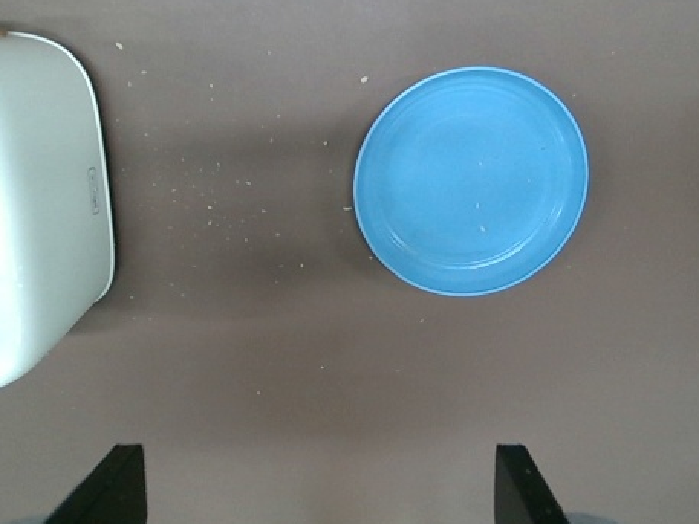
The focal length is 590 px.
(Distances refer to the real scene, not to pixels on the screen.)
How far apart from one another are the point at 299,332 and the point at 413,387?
12.9 cm

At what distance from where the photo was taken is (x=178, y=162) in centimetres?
50.2

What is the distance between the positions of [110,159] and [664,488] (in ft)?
2.170

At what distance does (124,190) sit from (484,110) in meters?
0.313

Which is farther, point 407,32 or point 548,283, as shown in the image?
point 548,283

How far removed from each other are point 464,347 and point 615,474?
23.9cm

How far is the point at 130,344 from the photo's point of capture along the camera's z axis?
567mm

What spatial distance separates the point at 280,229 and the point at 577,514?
0.460 m

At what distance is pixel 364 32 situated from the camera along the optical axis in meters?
0.467

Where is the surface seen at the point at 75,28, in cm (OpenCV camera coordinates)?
(-21.6, -18.4, 45.9)

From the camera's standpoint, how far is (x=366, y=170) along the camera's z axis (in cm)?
48.9

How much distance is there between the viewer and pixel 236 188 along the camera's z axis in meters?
0.513

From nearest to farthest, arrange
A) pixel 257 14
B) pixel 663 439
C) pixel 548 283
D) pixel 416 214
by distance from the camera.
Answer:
1. pixel 257 14
2. pixel 416 214
3. pixel 548 283
4. pixel 663 439

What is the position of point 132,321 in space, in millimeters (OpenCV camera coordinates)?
(-202, 55, 558)

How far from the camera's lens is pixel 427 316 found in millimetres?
566

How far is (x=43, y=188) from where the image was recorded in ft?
1.265

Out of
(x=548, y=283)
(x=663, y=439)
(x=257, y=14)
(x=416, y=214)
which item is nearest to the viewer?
(x=257, y=14)

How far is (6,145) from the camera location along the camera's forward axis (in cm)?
34.5

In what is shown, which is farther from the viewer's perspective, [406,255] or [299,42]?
[406,255]

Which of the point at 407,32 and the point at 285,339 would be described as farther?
the point at 285,339

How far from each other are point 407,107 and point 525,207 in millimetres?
140

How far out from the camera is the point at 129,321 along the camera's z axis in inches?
21.96

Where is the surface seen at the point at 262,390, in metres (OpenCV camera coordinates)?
(-0.086, 0.126, 0.590)
